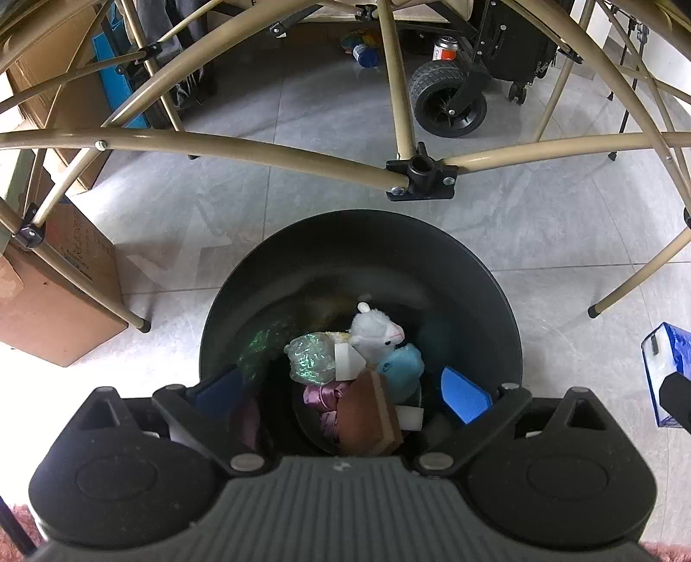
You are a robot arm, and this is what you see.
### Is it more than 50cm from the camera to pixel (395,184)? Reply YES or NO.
NO

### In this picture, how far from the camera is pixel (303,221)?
23.4cm

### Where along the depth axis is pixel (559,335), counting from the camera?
47.0cm

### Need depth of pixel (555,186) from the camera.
60.8cm

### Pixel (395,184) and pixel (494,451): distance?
17.6cm

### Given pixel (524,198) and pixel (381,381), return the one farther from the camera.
Pixel (524,198)

